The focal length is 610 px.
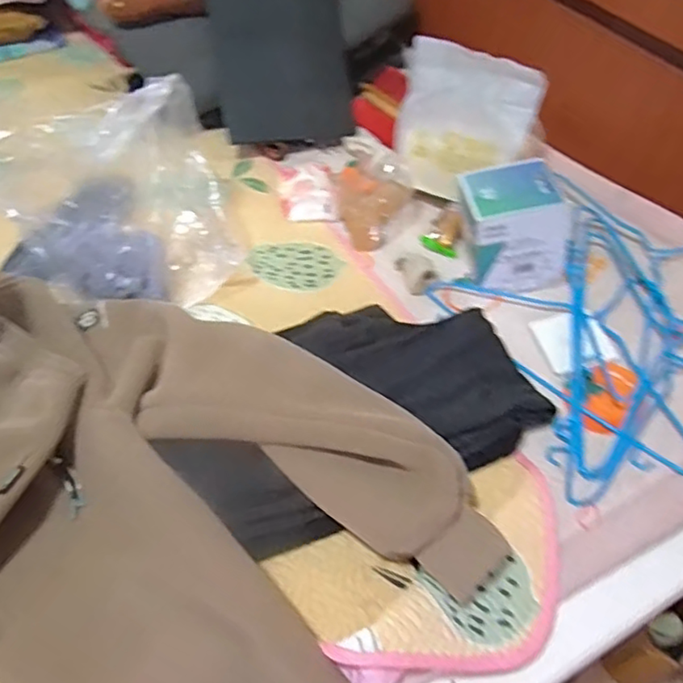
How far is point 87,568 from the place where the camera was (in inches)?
23.98

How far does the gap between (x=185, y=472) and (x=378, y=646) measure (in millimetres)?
269

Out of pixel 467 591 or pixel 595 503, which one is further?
pixel 595 503

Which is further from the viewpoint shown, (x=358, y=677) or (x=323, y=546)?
(x=323, y=546)

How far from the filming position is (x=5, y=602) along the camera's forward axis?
587mm

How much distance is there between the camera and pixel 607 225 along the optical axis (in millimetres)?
914

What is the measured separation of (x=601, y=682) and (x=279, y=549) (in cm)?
87.1

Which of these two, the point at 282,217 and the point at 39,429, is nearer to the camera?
the point at 39,429

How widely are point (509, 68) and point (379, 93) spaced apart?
0.427 m

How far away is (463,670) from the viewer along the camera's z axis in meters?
0.568

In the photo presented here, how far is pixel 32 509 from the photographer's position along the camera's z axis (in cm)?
66.3

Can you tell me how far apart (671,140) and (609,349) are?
14.08 inches

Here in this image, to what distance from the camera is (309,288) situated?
931mm

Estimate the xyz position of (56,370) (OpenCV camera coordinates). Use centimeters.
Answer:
(-33.6, 3.5, 71.5)

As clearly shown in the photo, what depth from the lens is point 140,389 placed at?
2.379ft

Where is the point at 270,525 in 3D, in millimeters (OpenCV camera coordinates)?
(-73, 190, 628)

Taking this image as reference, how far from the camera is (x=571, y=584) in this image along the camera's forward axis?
65.6 cm

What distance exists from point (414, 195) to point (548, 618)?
0.707m

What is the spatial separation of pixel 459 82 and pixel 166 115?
46.5 centimetres

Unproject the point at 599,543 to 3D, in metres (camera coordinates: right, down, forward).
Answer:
(0.286, 0.224, 0.673)

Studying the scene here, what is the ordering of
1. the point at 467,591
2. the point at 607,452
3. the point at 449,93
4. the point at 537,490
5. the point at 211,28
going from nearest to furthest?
the point at 467,591 → the point at 537,490 → the point at 607,452 → the point at 449,93 → the point at 211,28

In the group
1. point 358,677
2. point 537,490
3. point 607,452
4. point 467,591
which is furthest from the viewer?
point 607,452

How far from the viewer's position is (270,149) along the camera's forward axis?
1.158 metres
